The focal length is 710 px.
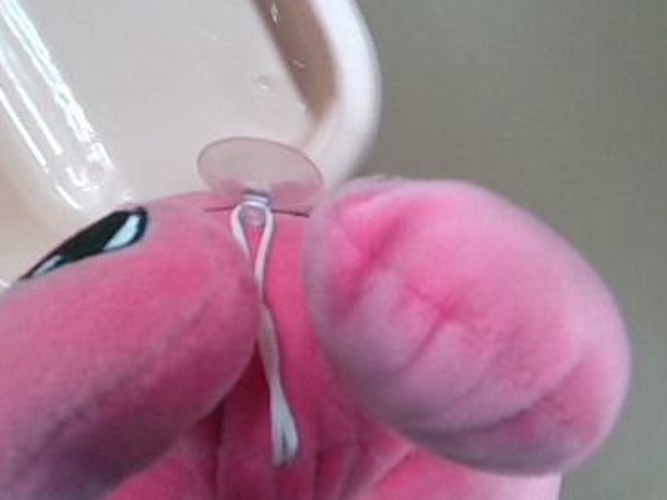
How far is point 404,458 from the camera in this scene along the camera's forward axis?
17.6 centimetres

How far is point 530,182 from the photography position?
425 millimetres

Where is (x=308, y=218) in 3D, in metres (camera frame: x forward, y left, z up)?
(0.175, 0.006, 0.007)

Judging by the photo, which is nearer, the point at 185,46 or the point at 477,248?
the point at 477,248

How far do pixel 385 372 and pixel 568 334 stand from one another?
0.127 feet

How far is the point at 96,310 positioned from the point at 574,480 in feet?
1.369

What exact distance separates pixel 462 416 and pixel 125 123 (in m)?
0.321

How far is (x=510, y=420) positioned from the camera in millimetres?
142

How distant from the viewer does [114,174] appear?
41.4cm

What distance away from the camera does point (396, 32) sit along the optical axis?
40.6cm

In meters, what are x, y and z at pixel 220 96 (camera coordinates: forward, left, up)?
(0.404, 0.063, 0.086)

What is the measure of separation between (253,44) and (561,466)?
31.2 centimetres

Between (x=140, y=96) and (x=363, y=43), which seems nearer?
(x=363, y=43)

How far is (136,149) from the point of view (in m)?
0.411

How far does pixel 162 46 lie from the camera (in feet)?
1.314

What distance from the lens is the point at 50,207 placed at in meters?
0.408

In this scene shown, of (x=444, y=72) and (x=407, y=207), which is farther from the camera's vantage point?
(x=444, y=72)

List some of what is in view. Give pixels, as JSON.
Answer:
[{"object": "small clear suction cup", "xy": [261, 169]}]
